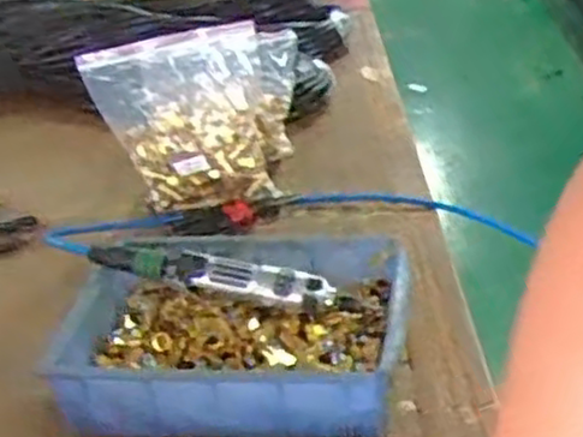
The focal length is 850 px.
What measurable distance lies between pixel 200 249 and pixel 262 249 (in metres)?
0.060

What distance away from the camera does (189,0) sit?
60.72 inches

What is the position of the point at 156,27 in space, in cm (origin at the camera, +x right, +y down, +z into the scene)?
(-23.3, -33.3, 148.5)

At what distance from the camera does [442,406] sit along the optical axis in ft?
2.475

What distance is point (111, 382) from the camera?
70.1 centimetres

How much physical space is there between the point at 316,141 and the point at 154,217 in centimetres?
35.7

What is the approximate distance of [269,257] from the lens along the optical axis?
821mm

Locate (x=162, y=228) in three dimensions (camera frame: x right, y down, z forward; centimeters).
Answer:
(-15.3, 1.2, 102.7)

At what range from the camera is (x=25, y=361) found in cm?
88.4

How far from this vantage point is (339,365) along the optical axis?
0.742m

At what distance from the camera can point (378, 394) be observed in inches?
27.06

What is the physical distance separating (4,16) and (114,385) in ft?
3.036

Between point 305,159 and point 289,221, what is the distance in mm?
311

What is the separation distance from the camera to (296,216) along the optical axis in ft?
3.383

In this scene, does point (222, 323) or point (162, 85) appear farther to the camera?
point (162, 85)

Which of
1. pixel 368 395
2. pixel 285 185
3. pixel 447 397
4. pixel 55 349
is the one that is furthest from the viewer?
pixel 285 185

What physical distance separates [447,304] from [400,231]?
10.9cm

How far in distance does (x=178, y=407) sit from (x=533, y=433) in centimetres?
42.7

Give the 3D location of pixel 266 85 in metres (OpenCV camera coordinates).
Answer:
(-0.030, -0.162, 1.032)

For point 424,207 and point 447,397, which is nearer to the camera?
point 447,397

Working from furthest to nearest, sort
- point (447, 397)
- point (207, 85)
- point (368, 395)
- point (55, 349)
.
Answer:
point (207, 85)
point (55, 349)
point (447, 397)
point (368, 395)

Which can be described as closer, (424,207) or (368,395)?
(368,395)

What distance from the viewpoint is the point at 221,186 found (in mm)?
1026
